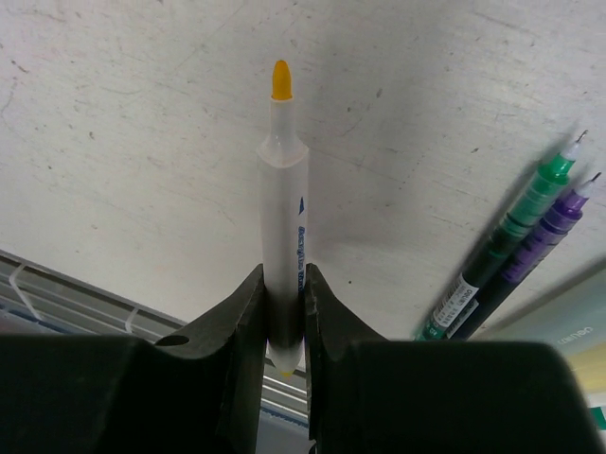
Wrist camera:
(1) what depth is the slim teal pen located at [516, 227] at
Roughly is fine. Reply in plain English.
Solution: Around 0.12 metres.
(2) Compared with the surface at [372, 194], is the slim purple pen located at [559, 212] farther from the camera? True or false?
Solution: false
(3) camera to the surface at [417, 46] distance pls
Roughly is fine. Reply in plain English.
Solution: The camera is 0.10 metres from the surface at [417, 46].
